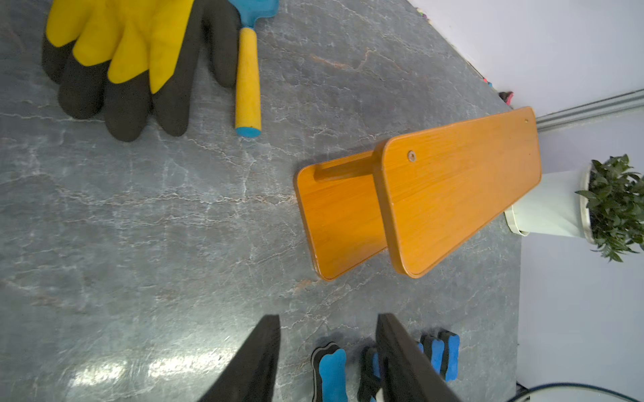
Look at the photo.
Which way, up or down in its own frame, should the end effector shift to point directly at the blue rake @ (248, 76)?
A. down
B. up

B

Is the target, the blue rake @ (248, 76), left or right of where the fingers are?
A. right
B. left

B

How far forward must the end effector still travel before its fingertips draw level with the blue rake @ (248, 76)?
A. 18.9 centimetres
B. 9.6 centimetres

A

